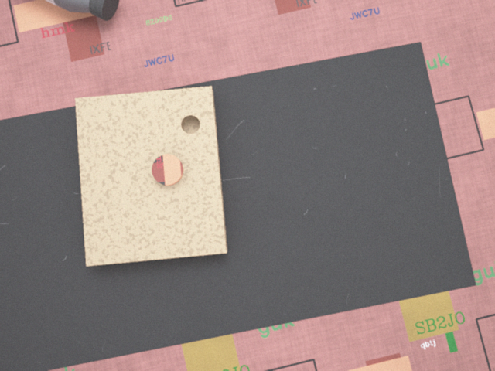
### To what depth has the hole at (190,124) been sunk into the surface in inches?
0.6

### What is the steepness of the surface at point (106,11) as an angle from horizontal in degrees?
90

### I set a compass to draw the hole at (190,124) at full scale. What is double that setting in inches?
0.7

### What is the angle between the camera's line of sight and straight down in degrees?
4

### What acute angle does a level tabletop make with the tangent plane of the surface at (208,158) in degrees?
0

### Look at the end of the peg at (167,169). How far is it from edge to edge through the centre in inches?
1.1

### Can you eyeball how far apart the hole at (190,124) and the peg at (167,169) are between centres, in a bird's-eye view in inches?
1.8

